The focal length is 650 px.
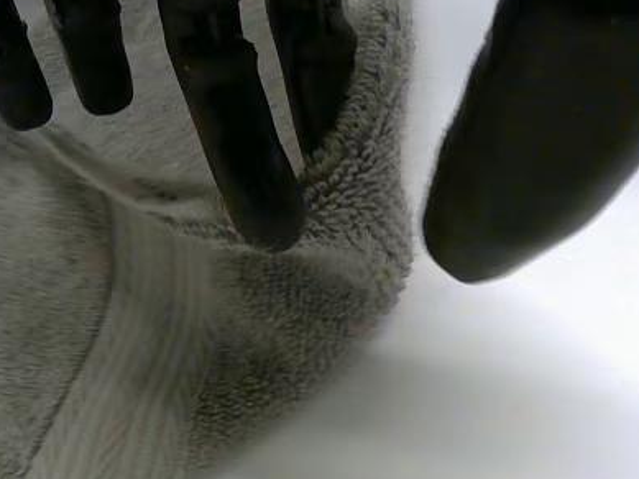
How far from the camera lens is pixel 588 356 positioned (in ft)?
0.68

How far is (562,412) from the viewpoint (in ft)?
0.66

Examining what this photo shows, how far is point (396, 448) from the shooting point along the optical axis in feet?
0.67

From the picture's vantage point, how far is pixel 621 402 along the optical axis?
19.8 cm

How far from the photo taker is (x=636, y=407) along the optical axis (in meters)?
0.20

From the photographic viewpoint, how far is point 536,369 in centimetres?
20.9

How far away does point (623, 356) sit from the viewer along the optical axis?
206 millimetres

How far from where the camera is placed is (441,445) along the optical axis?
20.1 centimetres

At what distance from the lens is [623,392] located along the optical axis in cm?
20.0
